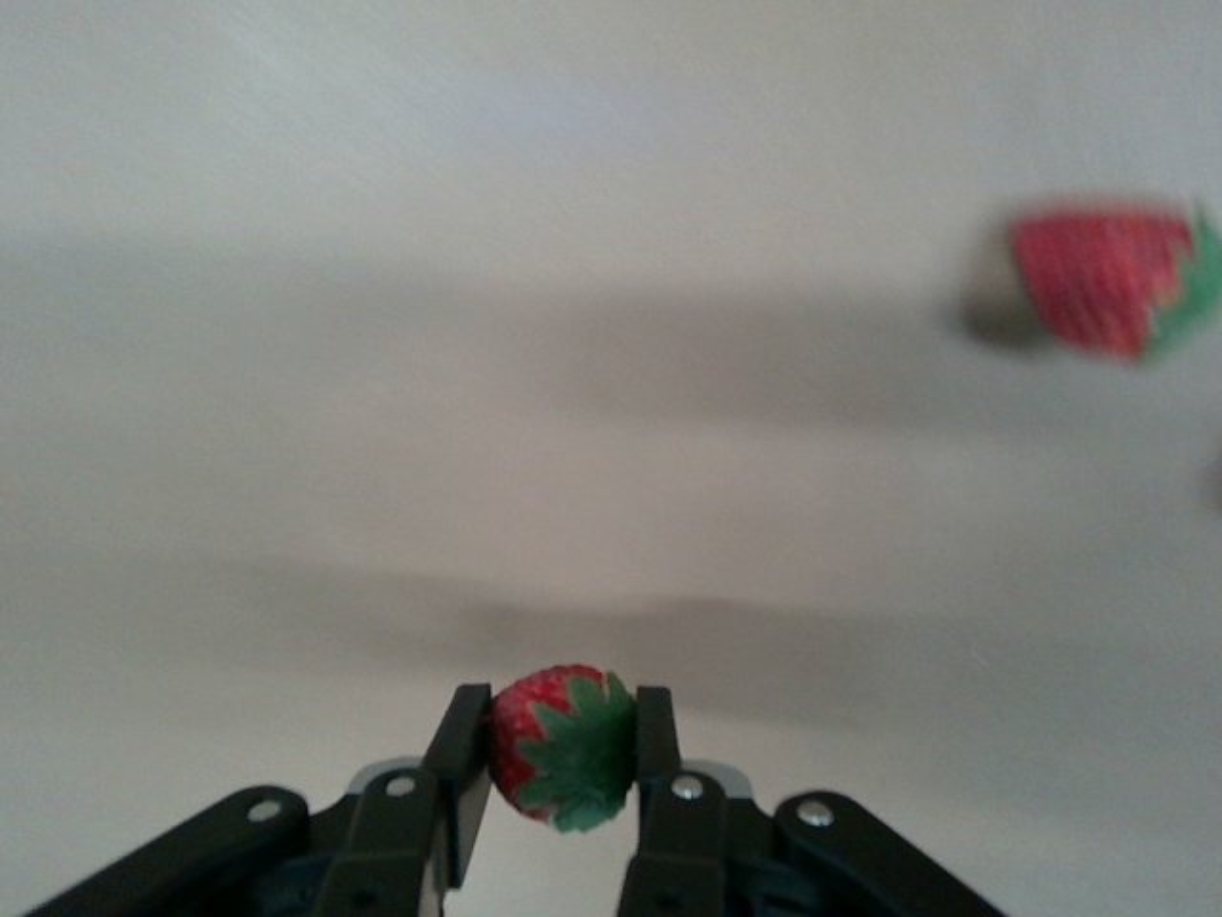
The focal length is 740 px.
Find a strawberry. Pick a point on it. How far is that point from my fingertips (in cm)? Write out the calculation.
Where the fingertips would meet: pixel (567, 730), depth ≈ 16.4 cm
Strawberry: pixel (562, 721), depth ≈ 14.4 cm
Ahead = object depth - fingertip depth = 14.4 - 16.4 = -2.0 cm
Right of the fingertips ≈ 0.0 cm
Down from the fingertips ≈ -0.9 cm
Straight-line distance = √(ahead² + right² + down²) = √((-2.0)² + 0.0² + (-0.9)²) = 2.2 cm
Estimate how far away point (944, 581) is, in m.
0.196
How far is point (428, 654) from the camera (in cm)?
21.5
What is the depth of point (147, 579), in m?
0.213
